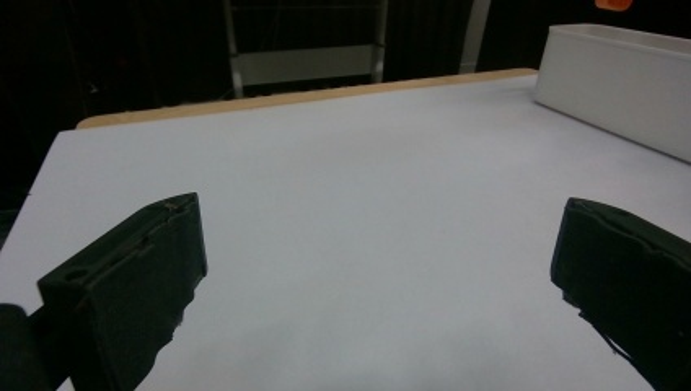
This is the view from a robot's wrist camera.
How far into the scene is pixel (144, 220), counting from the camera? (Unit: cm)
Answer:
7.3
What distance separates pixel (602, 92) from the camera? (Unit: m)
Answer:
0.399
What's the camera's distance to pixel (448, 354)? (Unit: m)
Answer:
0.172
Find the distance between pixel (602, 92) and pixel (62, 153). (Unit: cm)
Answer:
56.2
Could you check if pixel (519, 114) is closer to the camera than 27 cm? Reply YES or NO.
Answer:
NO
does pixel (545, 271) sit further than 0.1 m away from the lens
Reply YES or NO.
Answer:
YES
